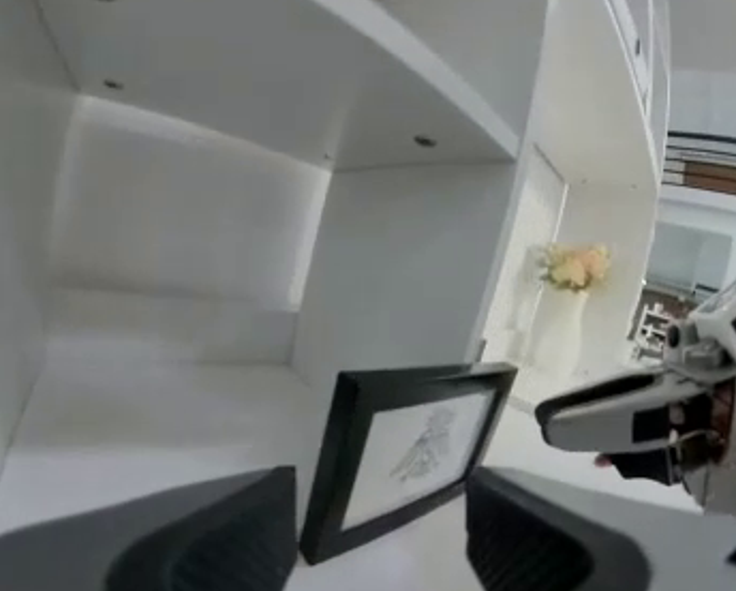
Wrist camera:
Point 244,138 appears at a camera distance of 27.3 cm.
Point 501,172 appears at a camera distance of 19.0 cm.
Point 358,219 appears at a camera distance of 30.0 cm.
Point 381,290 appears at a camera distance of 26.5 cm.
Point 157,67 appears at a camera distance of 14.8 cm.
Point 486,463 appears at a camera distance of 28.0 cm.
